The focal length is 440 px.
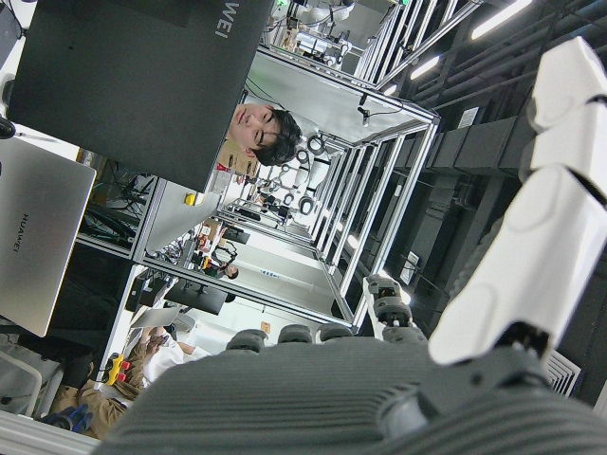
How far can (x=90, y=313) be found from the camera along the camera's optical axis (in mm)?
2319

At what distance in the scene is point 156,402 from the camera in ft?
0.27

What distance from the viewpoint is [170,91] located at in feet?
2.03

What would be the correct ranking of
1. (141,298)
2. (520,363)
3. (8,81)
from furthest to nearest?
1. (141,298)
2. (8,81)
3. (520,363)

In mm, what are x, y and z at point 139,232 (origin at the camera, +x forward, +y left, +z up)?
(2109, 791, -10)

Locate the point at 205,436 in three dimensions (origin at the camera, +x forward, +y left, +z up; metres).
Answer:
(0.076, 0.017, -0.036)

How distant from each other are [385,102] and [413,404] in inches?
87.44

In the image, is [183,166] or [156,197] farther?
[156,197]

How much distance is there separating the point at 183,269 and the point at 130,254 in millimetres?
270

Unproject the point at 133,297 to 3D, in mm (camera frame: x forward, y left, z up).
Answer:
(2235, 873, -338)

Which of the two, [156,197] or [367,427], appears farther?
[156,197]

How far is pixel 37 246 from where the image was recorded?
0.78 m

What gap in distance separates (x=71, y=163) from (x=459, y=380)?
812 millimetres

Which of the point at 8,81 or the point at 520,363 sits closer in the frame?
the point at 520,363

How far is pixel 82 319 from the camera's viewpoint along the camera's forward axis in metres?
2.33

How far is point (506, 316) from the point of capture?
2.90 inches

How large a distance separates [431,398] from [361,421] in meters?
0.01

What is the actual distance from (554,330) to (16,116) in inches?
29.92

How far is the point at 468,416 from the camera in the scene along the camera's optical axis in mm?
67

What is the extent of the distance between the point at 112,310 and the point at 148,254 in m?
0.36

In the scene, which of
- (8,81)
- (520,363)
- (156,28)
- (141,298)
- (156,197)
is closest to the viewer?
(520,363)

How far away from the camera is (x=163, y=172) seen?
630 mm

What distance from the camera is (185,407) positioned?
82mm
